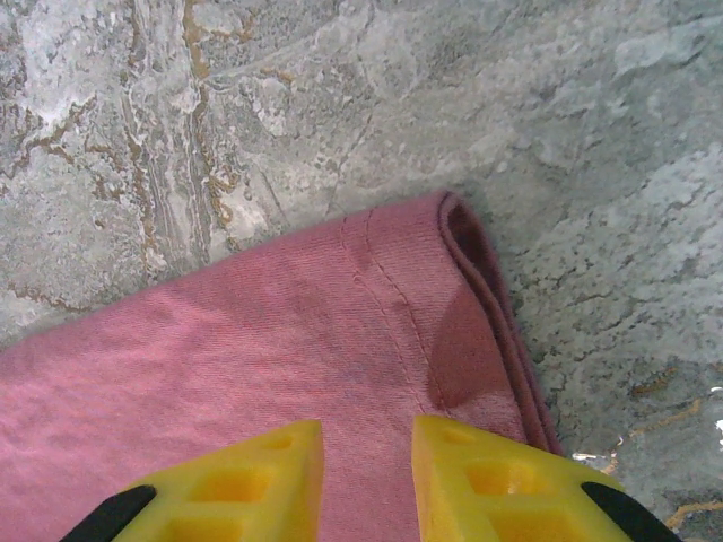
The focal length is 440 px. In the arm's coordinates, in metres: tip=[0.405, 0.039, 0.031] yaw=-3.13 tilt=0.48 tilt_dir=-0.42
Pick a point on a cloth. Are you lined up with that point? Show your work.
Cloth: pixel (359, 322)
Going straight down, the gripper lands at: (385, 414)
Gap right in the picture ≈ -0.005 m
Gap up in the picture ≈ 0.023 m
Picture right, in the arm's axes = (cos(yaw), sin(yaw)) = (cos(-3.13), sin(-3.13)) = (-1.000, -0.012)
Picture up, in the arm's axes = (-sin(yaw), cos(yaw)) = (0.012, -1.000)
Move = gap right · picture right + gap up · picture up = -0.005 · (-1.000, -0.012) + 0.023 · (0.012, -1.000) = (0.005, -0.023) m
Goal = tip + move = (0.405, 0.039) + (0.005, -0.023) = (0.410, 0.016) m
Distance to move = √(0.005² + (-0.023)²) = 0.024 m
Lined up (within 0.02 m)? 0.024 ≥ 0.02, so no
